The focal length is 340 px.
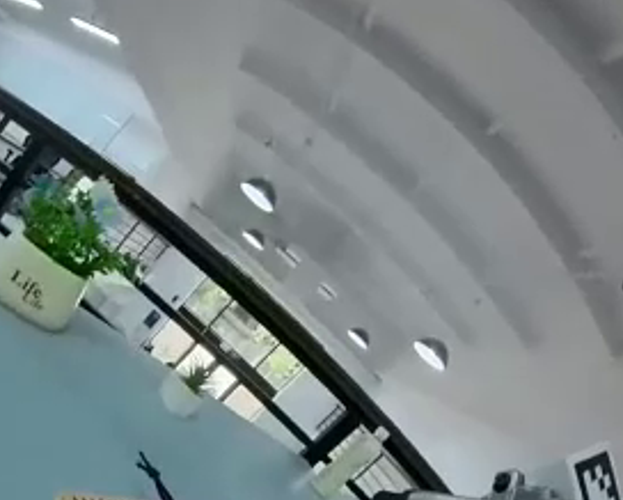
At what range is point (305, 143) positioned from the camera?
527.3cm

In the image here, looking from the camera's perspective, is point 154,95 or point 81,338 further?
point 154,95

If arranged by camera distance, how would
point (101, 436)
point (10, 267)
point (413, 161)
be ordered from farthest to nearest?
point (413, 161), point (10, 267), point (101, 436)

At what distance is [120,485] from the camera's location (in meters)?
0.203

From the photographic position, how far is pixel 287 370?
711.7cm

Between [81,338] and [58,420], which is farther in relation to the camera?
[81,338]

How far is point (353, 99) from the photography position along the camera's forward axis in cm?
427.0

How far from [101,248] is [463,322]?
6.018 meters

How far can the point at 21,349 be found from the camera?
24.3 centimetres

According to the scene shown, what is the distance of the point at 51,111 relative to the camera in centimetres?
465.4

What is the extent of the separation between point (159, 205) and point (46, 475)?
95.9 cm

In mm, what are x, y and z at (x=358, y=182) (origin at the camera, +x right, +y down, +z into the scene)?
(656, -935, 5272)

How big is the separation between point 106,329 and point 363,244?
18.967 ft

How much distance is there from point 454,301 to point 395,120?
9.129ft

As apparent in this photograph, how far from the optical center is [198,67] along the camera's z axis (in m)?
4.093

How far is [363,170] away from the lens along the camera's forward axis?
16.586 feet

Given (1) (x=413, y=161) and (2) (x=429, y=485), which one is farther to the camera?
(1) (x=413, y=161)

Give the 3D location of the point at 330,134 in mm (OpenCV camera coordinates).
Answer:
(291, -1499, 4891)

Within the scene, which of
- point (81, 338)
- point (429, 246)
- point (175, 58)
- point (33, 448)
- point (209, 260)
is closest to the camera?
point (33, 448)

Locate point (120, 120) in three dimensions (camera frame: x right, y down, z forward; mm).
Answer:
(-2809, -2262, 5136)

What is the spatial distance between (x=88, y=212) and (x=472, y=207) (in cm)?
442.8

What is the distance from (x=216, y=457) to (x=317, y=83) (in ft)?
14.968

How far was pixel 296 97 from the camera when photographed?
472.3 centimetres
